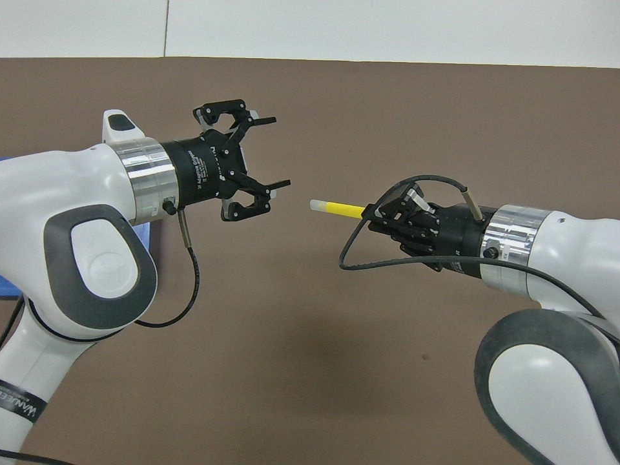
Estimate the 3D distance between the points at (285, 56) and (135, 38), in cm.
32.2
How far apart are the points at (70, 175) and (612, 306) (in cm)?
47.6
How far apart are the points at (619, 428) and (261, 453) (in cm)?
69.8
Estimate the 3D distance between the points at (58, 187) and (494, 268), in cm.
40.1
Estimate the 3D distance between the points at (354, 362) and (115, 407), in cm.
45.0
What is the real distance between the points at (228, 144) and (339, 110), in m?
0.43
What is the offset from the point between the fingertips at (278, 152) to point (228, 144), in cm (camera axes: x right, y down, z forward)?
-4.7, 0.5, -7.7
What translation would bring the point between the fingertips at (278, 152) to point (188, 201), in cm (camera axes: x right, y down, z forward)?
-8.3, 7.7, -11.4
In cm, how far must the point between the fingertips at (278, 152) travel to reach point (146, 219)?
21.2
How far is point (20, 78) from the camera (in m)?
0.93
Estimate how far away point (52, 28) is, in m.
0.94
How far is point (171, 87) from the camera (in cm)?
92.4
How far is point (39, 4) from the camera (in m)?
0.95
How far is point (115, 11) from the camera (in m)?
0.95
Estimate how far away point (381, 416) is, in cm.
82.9
